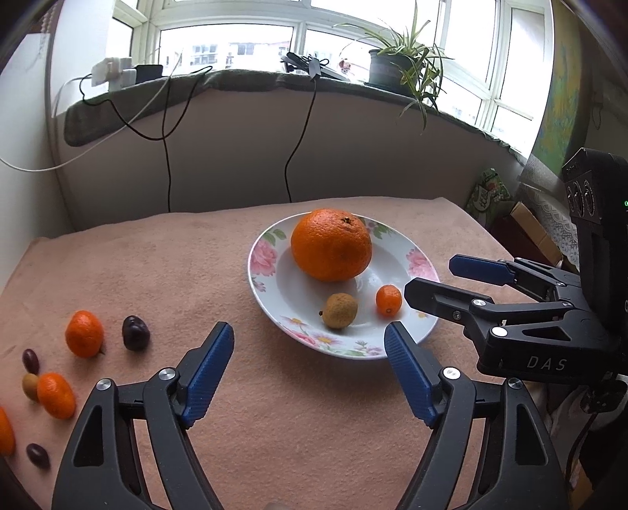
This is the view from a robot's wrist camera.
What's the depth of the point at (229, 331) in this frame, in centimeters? 11 centimeters
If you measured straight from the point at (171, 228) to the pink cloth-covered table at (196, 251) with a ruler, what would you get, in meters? 0.06 meters
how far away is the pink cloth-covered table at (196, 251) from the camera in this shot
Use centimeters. 24 centimeters
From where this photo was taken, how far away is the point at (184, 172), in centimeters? 37 centimeters
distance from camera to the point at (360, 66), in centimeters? 90 centimeters
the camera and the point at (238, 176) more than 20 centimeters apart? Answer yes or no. Yes
